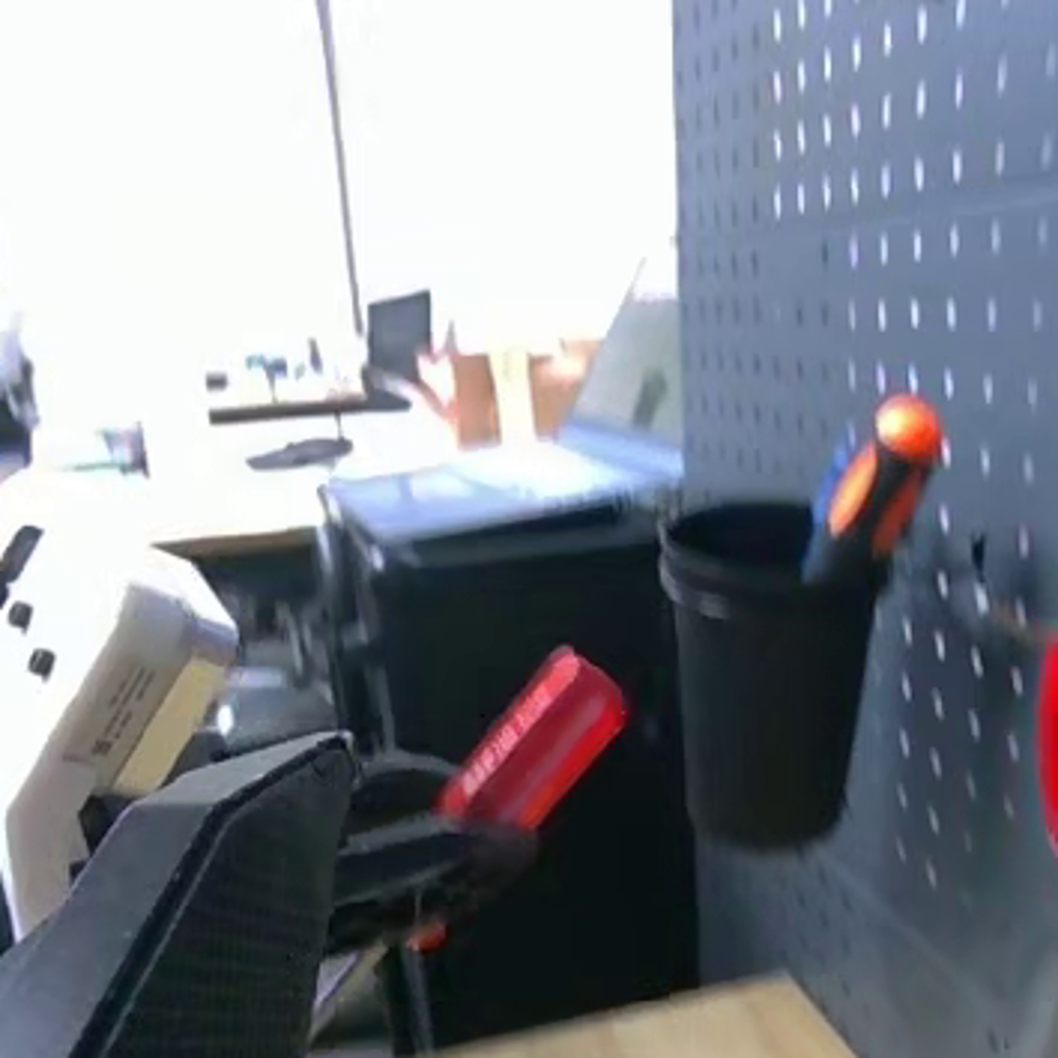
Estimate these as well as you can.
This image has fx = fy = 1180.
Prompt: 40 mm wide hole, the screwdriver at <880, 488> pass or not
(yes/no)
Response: yes

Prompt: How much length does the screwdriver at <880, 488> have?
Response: 64 mm, roughly.

